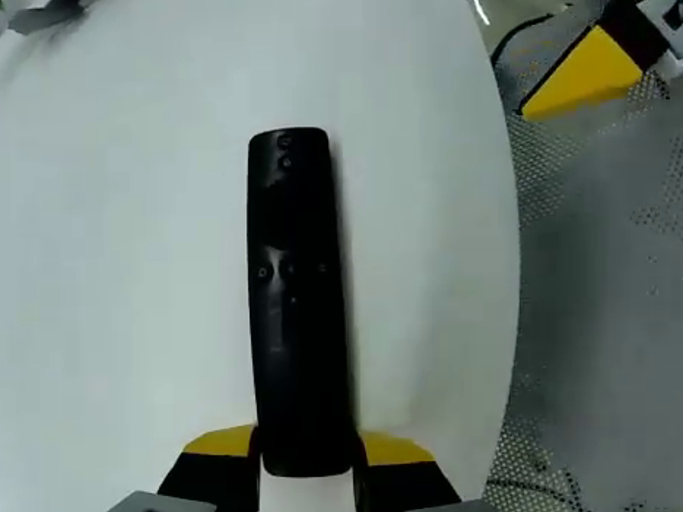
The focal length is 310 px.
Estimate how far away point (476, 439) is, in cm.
12.0
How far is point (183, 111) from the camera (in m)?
0.16
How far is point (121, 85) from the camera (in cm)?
16.6
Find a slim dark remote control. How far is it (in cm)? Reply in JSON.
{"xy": [307, 433], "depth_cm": 10.5}
